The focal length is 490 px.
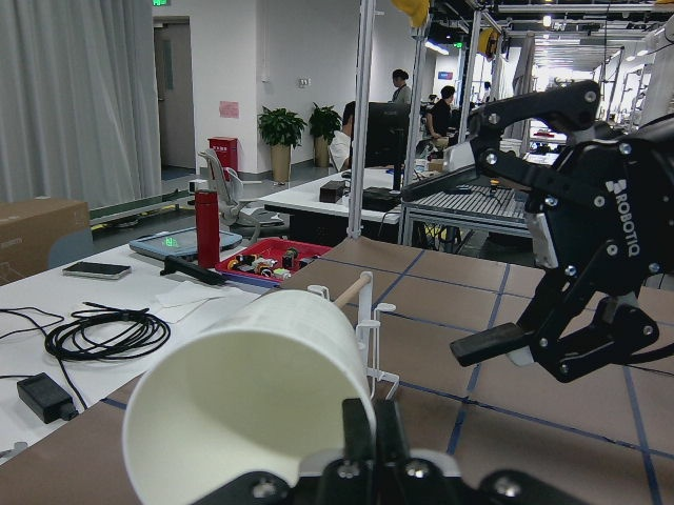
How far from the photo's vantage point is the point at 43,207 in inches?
114.01

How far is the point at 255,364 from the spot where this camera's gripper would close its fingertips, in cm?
8.1

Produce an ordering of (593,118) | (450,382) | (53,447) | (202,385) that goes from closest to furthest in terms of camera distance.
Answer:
(202,385) < (593,118) < (53,447) < (450,382)

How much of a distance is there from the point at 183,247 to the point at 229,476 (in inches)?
52.73

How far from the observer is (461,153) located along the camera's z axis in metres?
0.235

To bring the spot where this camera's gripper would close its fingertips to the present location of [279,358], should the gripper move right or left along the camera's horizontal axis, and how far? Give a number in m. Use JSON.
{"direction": "left", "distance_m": 0.040}

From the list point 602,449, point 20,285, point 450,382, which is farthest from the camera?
point 20,285

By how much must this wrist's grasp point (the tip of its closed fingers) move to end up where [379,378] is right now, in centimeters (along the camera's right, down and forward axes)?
(5.1, 14.0, 61.7)

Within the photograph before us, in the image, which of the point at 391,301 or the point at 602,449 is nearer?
the point at 602,449

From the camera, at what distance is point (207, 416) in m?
0.210

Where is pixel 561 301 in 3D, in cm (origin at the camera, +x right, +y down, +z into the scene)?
(11.4, 2.4, 25.0)

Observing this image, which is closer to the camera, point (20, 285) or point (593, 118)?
point (593, 118)

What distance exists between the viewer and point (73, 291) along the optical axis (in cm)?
121.2

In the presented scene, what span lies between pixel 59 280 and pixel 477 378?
1.073m

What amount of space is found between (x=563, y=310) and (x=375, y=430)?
157 millimetres

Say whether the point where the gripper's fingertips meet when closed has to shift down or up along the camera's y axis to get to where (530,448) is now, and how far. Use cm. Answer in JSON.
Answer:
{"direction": "down", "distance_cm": 20.0}

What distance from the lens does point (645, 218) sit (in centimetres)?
23.5

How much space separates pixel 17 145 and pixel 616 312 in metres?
4.018

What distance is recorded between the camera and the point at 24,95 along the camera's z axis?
336.8 cm

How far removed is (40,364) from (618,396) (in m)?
1.008

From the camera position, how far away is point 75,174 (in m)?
3.808

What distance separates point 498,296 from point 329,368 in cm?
99.6

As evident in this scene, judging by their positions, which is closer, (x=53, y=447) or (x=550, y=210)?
(x=550, y=210)

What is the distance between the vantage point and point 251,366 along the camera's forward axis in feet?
0.731

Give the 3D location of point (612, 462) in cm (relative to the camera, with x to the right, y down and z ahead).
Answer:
(35.4, 27.0, 63.1)

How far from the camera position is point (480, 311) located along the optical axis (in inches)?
41.29

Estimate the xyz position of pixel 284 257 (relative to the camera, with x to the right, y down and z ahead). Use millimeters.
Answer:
(-159, 8, 1414)
